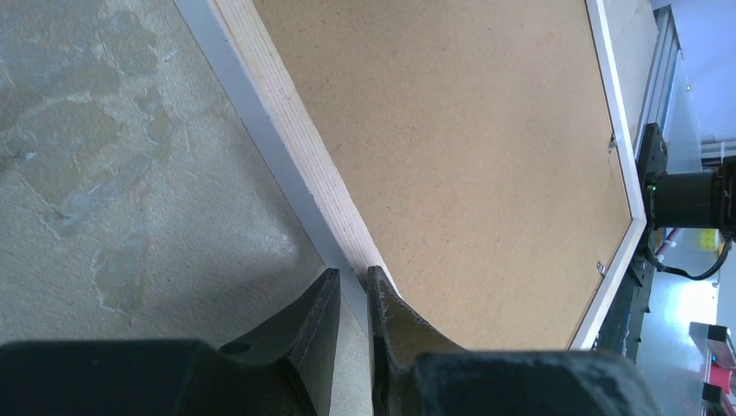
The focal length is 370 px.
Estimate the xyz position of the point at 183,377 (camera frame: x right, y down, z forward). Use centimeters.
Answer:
(-1.6, 1.4, 3.1)

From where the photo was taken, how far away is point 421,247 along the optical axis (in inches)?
7.61

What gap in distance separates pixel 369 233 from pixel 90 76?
10.6 centimetres

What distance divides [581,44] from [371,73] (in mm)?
251

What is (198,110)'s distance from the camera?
127mm

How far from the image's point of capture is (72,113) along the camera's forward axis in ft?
0.346

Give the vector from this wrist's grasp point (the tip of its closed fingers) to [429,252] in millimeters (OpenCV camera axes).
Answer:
(37, -3, 49)

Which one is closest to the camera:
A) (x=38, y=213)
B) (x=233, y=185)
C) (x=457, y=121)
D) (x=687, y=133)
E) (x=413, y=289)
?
(x=38, y=213)

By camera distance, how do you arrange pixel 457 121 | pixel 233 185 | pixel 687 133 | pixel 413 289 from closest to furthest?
pixel 233 185 → pixel 413 289 → pixel 457 121 → pixel 687 133

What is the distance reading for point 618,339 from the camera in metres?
0.394

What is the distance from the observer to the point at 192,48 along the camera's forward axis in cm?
12.6

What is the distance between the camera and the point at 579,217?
0.316m

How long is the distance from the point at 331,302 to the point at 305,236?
4.9 cm

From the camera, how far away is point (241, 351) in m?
0.069

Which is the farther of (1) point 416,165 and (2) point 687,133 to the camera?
(2) point 687,133

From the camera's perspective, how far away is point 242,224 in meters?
0.138

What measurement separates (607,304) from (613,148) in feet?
0.506

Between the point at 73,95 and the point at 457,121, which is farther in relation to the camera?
the point at 457,121

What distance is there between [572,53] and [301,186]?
28.9 cm

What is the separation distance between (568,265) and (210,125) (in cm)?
28.5

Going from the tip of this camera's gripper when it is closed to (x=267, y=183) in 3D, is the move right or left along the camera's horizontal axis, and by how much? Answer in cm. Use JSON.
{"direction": "left", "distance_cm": 3.3}

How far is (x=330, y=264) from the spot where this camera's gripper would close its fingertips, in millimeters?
15

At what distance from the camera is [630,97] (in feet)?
1.431

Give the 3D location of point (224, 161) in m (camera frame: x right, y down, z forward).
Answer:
(-0.053, -0.018, 0.133)

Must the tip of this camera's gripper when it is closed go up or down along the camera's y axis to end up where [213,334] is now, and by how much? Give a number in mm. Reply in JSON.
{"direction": "down", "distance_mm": 18}

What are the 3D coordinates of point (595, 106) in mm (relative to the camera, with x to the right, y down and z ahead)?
(206, -98, 343)

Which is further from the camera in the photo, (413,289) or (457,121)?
(457,121)
